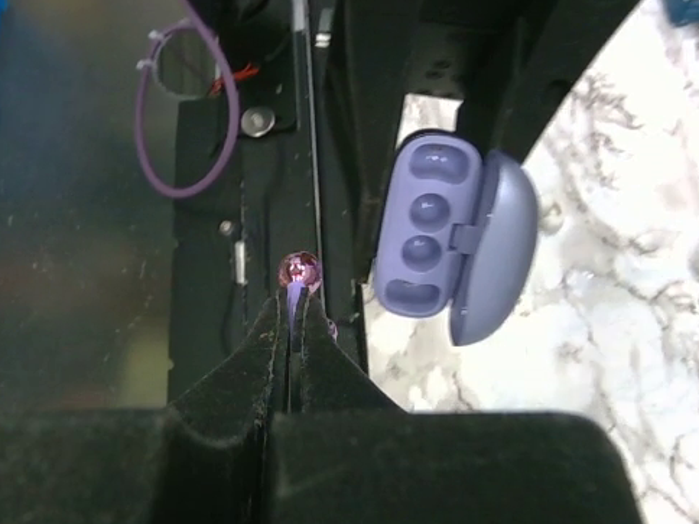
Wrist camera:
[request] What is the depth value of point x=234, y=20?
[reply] 44.1 cm.
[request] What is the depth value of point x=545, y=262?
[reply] 42.7 cm.
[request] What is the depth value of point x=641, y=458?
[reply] 38.0 cm.
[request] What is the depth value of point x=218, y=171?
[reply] 45.7 cm.
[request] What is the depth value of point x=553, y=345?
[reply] 40.8 cm.
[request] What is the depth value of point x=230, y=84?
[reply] 47.3 cm.
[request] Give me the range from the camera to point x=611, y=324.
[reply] 40.8 cm.
